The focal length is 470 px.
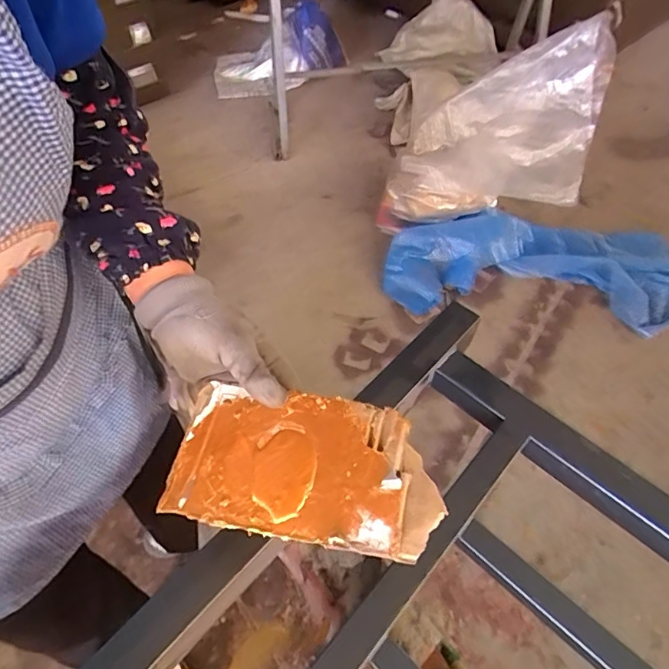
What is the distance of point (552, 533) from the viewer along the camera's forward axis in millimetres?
1210

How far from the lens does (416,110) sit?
2.355 meters

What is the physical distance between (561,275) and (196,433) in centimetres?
170.2

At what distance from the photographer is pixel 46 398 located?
428 millimetres

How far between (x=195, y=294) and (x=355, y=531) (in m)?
0.210

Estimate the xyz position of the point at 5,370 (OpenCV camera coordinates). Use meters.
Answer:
(-0.250, 0.027, 0.356)

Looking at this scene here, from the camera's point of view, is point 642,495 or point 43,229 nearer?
point 43,229

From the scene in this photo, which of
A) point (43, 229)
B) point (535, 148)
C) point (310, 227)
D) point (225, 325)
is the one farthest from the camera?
point (310, 227)

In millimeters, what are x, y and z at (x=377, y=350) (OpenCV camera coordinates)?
(135, 50, 1478)

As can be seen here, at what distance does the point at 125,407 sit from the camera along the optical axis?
1.840 feet

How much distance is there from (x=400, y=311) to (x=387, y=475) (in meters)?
1.336

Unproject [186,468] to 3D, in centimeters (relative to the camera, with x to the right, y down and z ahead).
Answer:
(-11.2, 10.2, 35.6)

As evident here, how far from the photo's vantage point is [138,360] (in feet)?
1.876

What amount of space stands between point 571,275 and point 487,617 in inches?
48.50

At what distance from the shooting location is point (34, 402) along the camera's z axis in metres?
0.417

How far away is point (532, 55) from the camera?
1.494 metres

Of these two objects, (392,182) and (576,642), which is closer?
(576,642)

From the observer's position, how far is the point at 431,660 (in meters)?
0.404

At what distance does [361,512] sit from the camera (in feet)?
1.035

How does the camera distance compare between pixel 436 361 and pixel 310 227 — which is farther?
pixel 310 227

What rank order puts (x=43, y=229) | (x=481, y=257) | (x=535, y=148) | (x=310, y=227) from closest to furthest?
(x=43, y=229) < (x=535, y=148) < (x=481, y=257) < (x=310, y=227)

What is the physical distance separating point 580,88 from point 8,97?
1.705 meters

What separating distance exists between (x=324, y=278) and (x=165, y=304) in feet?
4.616
